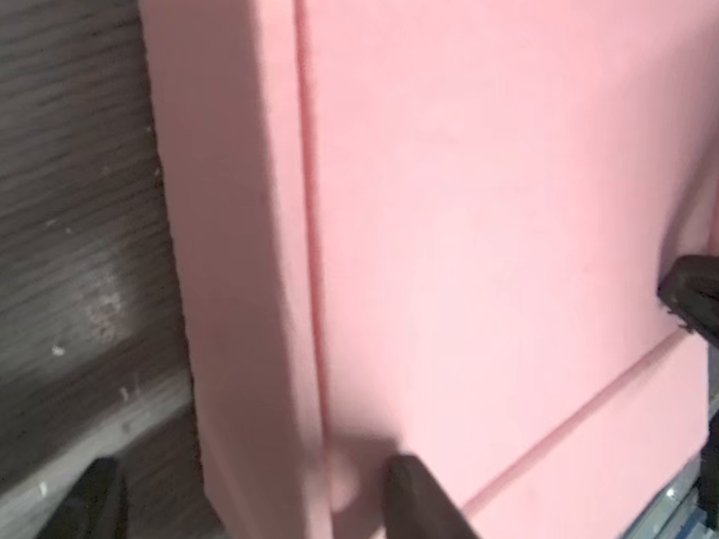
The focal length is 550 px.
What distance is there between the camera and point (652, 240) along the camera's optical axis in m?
0.149

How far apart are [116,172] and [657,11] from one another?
112 millimetres

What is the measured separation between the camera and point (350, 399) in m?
0.089

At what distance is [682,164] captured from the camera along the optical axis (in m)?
0.150

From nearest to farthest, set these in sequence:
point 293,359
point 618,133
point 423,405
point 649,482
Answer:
point 293,359 → point 423,405 → point 618,133 → point 649,482

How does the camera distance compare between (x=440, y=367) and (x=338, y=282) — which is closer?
(x=338, y=282)

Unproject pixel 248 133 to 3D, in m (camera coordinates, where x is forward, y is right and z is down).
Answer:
(0.067, -0.014, -0.016)

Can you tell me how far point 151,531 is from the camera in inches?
4.84

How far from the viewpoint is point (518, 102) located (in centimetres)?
9.7

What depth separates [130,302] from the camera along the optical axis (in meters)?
0.103

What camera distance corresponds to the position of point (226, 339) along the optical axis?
0.094m

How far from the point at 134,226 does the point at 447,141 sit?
2.28 inches

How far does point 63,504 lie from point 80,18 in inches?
2.81

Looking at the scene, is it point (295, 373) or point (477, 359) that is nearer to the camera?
point (295, 373)

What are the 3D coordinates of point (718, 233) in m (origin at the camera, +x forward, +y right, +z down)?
(0.177, 0.097, -0.011)

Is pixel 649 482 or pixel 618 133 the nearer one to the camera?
pixel 618 133

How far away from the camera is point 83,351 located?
0.099m

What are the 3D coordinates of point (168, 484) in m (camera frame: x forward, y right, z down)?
(0.122, -0.042, 0.043)

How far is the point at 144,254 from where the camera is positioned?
102mm

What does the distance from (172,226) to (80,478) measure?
0.042 meters

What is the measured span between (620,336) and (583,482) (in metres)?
0.034

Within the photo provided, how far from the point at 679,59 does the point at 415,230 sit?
8.5cm

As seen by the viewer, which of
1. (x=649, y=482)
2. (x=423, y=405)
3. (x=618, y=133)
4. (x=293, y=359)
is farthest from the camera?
(x=649, y=482)
